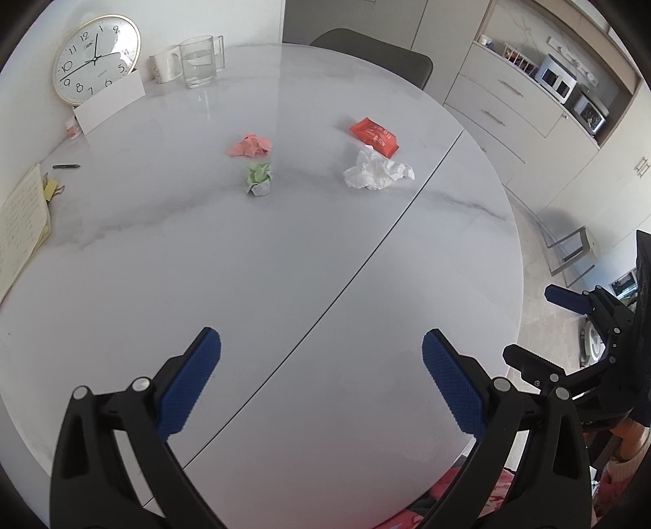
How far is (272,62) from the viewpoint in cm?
51.1

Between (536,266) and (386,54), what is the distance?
169.6cm

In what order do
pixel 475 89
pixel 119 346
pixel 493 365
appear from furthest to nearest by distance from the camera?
pixel 475 89, pixel 493 365, pixel 119 346

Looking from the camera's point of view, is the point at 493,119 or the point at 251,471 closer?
the point at 251,471

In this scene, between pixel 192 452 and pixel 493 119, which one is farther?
pixel 493 119

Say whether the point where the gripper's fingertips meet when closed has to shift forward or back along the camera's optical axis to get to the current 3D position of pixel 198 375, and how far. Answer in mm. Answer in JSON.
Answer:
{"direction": "back", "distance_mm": 45}

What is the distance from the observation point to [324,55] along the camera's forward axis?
580 millimetres

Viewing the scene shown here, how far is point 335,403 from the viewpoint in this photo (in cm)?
20.7

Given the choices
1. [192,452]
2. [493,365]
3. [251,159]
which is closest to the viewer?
[192,452]

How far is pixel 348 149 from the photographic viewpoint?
0.358 m

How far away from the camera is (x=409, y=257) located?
286 millimetres

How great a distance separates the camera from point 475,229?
0.327m

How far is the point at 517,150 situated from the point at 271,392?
2.108m

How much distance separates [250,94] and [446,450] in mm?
657

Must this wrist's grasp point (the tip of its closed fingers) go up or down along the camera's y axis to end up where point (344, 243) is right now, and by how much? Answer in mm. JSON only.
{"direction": "up", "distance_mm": 59}

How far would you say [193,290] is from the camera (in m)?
0.235

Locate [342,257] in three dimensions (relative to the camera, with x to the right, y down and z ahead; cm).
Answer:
(2.4, -0.8, 27.4)

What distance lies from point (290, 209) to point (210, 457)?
0.284 metres

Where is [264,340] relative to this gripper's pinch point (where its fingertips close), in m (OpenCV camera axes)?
(-0.052, 0.036, 0.095)

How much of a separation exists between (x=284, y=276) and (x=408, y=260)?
0.145 metres

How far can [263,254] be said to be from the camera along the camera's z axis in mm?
263

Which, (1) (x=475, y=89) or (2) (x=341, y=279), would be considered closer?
(2) (x=341, y=279)

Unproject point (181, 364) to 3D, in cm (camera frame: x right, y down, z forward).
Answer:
(-5.2, 3.7, 7.8)

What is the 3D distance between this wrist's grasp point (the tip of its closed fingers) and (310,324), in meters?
0.110

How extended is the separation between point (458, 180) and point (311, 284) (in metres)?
0.321

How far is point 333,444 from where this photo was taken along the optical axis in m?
0.189

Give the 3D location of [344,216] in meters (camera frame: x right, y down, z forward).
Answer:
(0.028, -0.059, 0.299)
